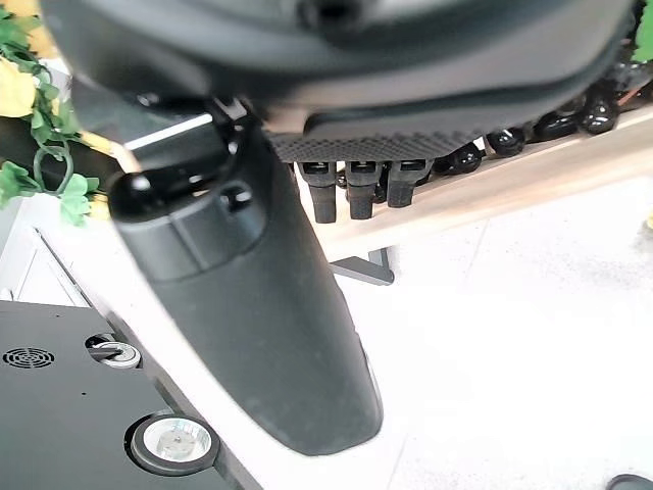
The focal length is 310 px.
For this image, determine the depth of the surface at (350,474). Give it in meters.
0.514 m.
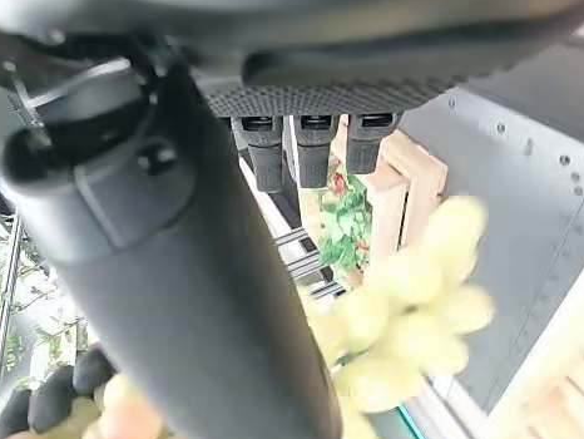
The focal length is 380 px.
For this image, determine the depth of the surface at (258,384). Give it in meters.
0.061 m.
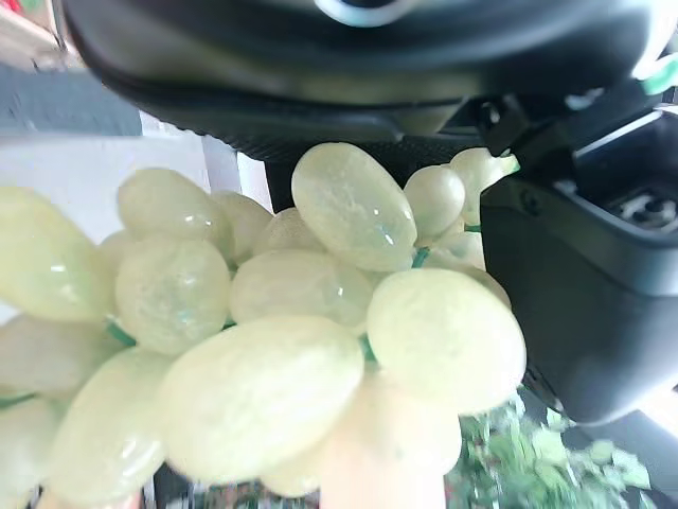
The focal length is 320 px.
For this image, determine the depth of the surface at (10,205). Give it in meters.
0.061 m.
